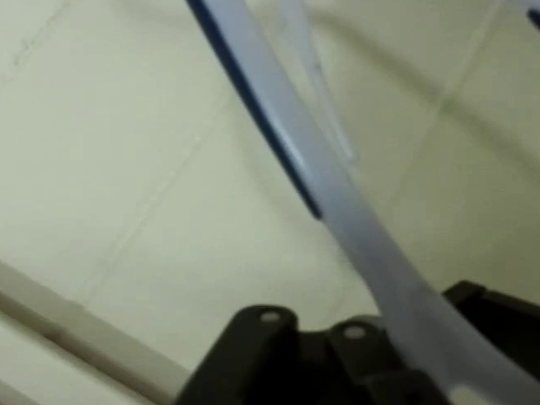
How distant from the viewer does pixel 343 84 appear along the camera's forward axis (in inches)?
10.67

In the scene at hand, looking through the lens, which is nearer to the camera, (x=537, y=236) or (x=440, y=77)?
(x=537, y=236)

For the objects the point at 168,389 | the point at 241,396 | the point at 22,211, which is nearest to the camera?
the point at 241,396

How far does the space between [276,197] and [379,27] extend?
0.313 feet

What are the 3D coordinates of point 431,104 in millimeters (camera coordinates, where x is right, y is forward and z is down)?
(72, 265, -44)

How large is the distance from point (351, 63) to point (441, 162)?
62 millimetres

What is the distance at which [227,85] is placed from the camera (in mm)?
274

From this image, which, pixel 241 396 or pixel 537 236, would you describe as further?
pixel 537 236

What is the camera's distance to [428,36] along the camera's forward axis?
27.6 cm

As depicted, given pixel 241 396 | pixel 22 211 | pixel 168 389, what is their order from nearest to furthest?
pixel 241 396
pixel 168 389
pixel 22 211

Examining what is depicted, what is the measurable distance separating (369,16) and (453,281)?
0.424 ft

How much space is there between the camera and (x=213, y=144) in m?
0.264

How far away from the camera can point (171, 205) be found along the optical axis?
0.256 meters

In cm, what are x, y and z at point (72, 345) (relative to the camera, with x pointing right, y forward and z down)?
(-7.3, 23.8, 5.4)

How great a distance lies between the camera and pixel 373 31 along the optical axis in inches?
10.99

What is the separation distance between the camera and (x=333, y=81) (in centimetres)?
27.2

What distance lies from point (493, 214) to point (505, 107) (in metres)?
0.052

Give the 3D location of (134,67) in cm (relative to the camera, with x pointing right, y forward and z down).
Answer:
(-5.8, 27.9, -5.9)

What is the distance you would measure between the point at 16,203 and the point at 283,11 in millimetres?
138

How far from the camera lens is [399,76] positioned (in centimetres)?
27.1

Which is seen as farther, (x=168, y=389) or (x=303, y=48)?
(x=303, y=48)

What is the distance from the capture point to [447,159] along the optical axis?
0.838 feet

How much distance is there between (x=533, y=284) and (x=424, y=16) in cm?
13.3
